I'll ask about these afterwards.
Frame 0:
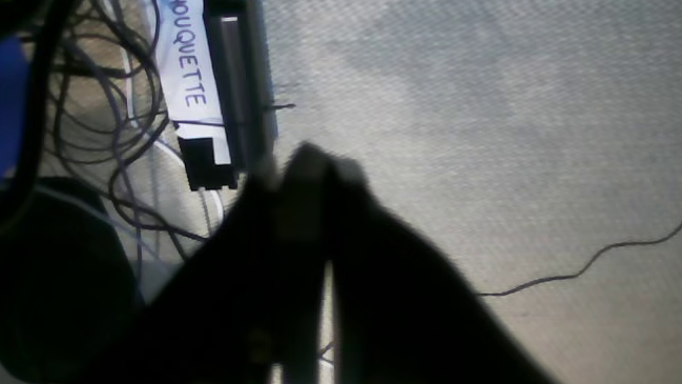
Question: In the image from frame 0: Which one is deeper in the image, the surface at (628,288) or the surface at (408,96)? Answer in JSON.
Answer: {"result": "surface at (628,288)"}

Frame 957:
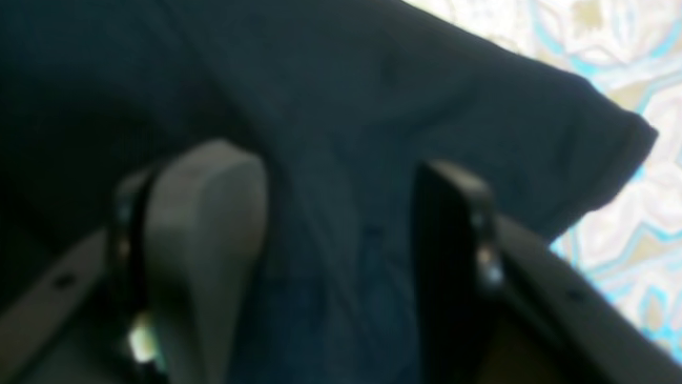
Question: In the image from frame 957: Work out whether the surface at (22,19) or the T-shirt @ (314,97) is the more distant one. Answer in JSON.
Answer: {"result": "T-shirt @ (314,97)"}

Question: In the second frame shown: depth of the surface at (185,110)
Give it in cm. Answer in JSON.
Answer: {"result_cm": 18.2}

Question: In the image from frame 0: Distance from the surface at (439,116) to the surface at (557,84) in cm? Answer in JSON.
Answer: {"result_cm": 14.1}

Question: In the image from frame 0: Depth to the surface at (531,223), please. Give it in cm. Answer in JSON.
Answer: {"result_cm": 82.4}

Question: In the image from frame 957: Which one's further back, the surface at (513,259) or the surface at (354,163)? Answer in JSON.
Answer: {"result": "surface at (354,163)"}

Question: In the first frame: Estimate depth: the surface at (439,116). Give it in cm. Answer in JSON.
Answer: {"result_cm": 73.0}

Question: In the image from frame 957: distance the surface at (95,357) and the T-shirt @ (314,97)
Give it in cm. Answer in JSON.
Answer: {"result_cm": 14.6}

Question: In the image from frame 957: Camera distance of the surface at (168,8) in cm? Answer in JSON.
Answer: {"result_cm": 18.3}

